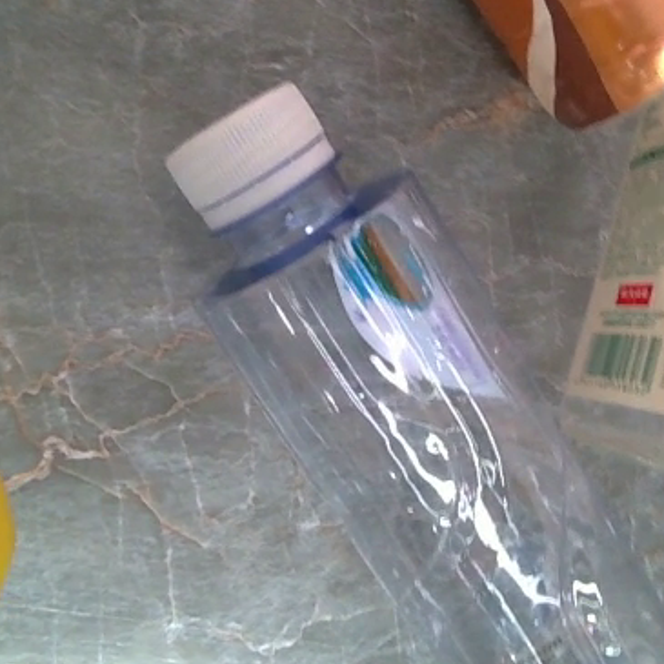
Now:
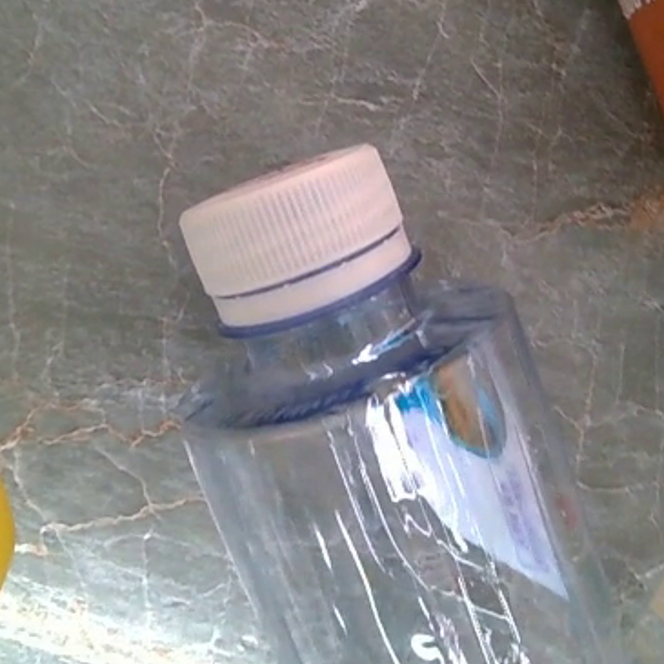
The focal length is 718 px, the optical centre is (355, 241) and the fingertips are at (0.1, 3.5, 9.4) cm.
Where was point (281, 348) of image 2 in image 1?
[257, 238]
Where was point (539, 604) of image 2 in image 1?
[496, 416]
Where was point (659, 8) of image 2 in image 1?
out of view
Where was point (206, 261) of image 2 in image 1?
[190, 185]
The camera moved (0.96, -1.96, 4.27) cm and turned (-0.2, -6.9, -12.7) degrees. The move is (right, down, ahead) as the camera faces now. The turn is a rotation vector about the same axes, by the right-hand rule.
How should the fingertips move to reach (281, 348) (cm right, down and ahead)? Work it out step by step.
Match in image 1: (257, 238)
Lens distortion: small
Without the rotation = (257, 238) rotated by (0.2, 6.9, 12.7) degrees = (347, 224)
Shift in y = 224 - 348 = -124 px
Pixels from centre = 224 - 241 = -17 px
Depth = (focal length * move down - pixels from centre * move ahead) / shift = (718 * (-1.96) - (-17) * 4.27) / (-124) = (-1407.28 - (-72.59)) / (-124) = -1334.69 / (-124) = 10.8 cm
Right of the camera = (x - centre x) * depth / focal length = (281 - 355) * 10.8 / 718 = -1.1 cm
Down from the camera = (y - centre y) * depth / focal length = (348 - 241) * 10.8 / 718 = 1.6 cm
Offset = (right, down, depth) - fingertips = (-1.1, 1.6, 10.8) - (0.1, 3.5, 9.4) = (-1.2, -1.9, 1.4) cm
Is that point where the fingertips would close? no
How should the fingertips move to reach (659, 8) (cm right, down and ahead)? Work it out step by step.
Match in image 1: out of view, so can't triangulate
Depth ≈ 12.4 cm
Right of the camera = (x - centre x) * depth / focal length = (659 - 355) * 12.4 / 718 = 5.3 cm
Down from the camera = (y - centre y) * depth / focal length = (8 - 241) * 12.4 / 718 = -4.0 cm
Offset = (right, down, depth) - fingertips = (5.3, -4.0, 12.4) - (0.1, 3.5, 9.4) = (5.2, -7.5, 3.0) cm
Is that point where the fingertips would close? no
